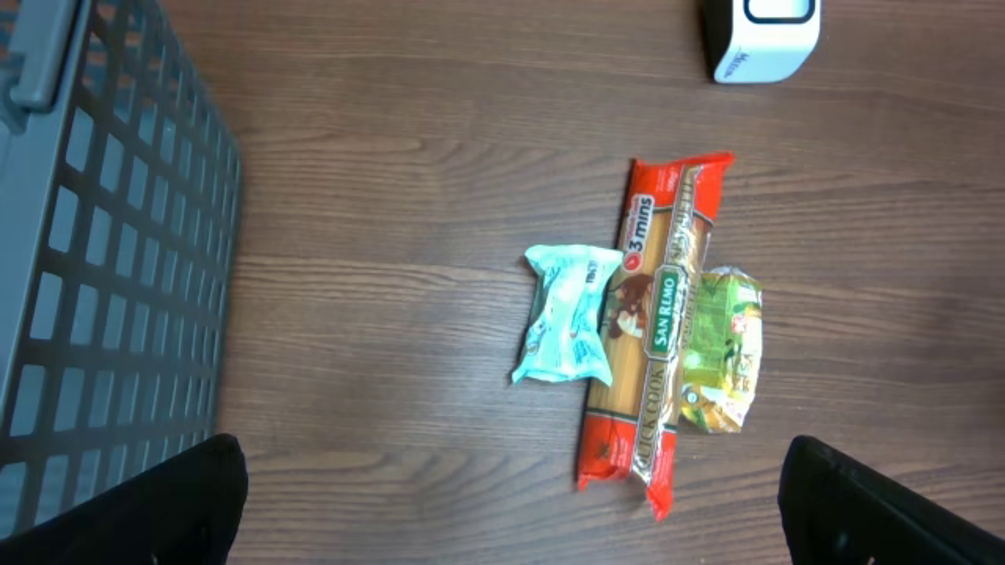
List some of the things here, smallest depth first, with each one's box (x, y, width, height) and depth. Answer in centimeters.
1. gray plastic basket: [0, 0, 242, 537]; 25.4 cm
2. red pasta package: [578, 152, 155, 367]; 39.8 cm
3. green yellow packet: [682, 267, 81, 166]; 41.8 cm
4. light blue packet: [512, 245, 111, 141]; 42.1 cm
5. white device: [704, 0, 117, 83]; 47.8 cm

